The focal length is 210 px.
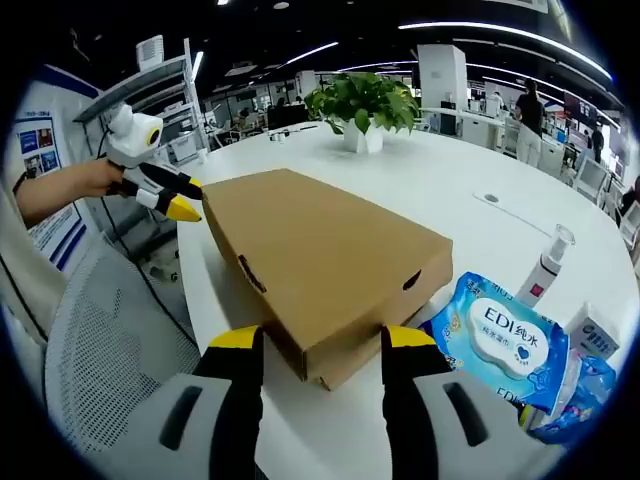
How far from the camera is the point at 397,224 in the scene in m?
0.165

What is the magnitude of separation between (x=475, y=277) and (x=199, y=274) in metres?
0.392

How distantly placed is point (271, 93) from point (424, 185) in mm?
6932

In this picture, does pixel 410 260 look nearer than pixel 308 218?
Yes

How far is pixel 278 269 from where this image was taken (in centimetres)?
12.0

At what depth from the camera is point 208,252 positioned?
0.350 metres

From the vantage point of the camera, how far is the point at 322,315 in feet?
0.306

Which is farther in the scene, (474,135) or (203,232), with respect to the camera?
(474,135)

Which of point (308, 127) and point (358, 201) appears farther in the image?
point (308, 127)

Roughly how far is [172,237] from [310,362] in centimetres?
253.0

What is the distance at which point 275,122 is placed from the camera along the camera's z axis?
257.7 cm

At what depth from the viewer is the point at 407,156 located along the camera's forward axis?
611mm

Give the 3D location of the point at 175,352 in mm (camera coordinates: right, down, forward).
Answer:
(-178, 142, 182)

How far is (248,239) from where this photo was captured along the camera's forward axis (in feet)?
0.481

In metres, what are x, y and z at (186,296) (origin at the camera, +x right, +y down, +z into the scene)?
(-0.209, 0.093, 0.269)

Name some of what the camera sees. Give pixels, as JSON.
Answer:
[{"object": "small carton", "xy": [590, 335]}, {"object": "spray bottle", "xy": [548, 272]}, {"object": "grey mesh chair", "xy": [100, 340]}, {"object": "blue wipes pack", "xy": [505, 335]}]

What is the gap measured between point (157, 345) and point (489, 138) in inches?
135.96

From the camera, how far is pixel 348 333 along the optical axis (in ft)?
0.302
